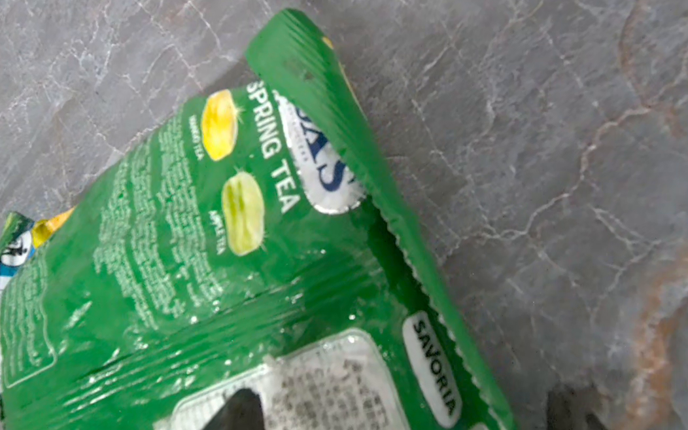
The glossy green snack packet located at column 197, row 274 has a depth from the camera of 115 millimeters.
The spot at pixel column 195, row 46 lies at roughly 152 millimeters from the camera.
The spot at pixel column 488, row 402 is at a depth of 87 millimeters.
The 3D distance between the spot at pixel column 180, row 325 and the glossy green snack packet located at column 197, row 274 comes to 13 millimeters.
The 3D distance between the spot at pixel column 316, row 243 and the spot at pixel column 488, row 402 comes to 46 millimeters.
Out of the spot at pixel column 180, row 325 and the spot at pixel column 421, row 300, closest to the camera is the spot at pixel column 421, row 300.
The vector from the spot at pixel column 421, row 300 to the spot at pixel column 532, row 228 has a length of 31 millimeters.
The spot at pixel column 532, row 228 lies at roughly 100 millimeters from the camera.
